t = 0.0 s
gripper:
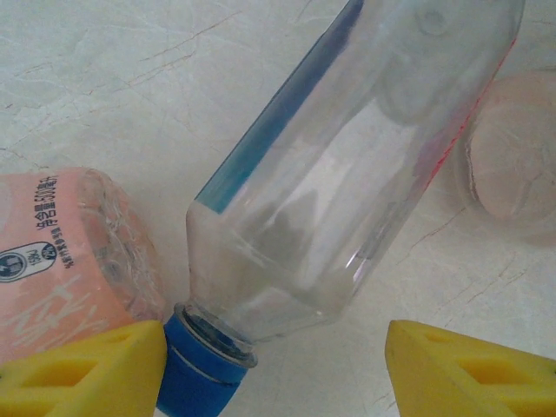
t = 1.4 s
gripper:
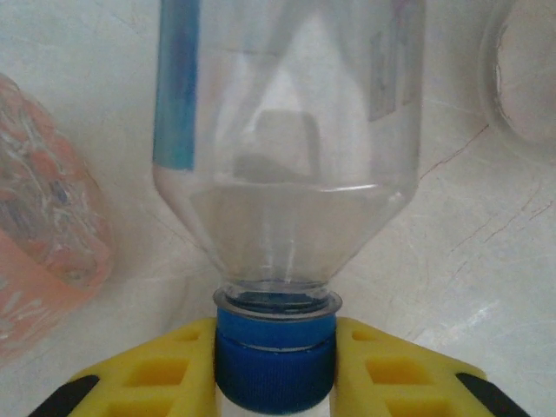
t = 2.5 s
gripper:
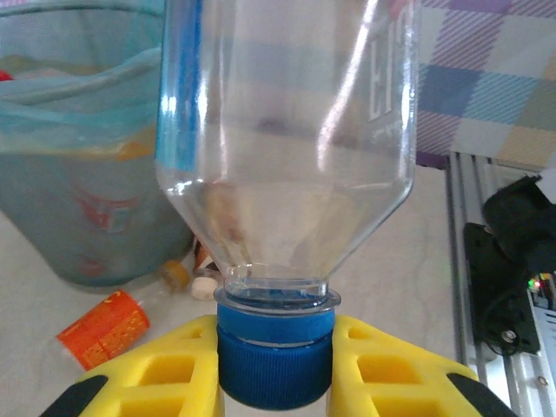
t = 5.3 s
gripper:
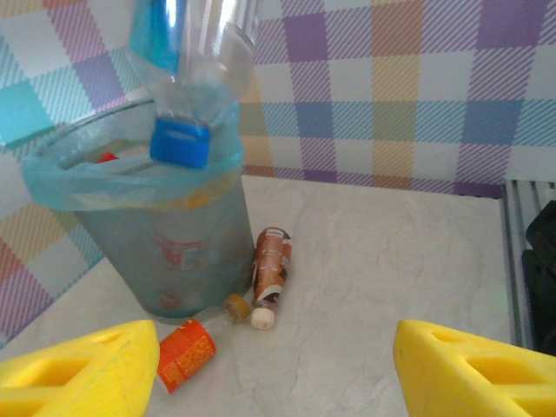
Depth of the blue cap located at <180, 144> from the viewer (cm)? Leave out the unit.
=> 17.4
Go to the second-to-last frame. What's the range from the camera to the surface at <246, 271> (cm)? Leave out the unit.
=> 7.8
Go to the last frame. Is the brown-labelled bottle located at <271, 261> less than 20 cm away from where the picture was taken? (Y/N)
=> N
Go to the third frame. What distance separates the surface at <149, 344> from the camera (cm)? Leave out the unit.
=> 7.5
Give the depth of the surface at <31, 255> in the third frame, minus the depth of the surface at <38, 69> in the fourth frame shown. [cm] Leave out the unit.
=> -8.4
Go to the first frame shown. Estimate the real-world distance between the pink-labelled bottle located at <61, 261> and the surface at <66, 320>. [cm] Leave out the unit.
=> 1.4
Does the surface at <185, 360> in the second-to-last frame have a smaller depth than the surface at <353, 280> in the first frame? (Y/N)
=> Y
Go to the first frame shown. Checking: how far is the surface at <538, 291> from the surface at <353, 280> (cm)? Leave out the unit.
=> 8.1
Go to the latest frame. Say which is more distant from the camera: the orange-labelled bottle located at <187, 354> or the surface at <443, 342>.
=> orange-labelled bottle located at <187, 354>
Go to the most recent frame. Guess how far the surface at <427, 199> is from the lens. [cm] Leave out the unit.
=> 67.4
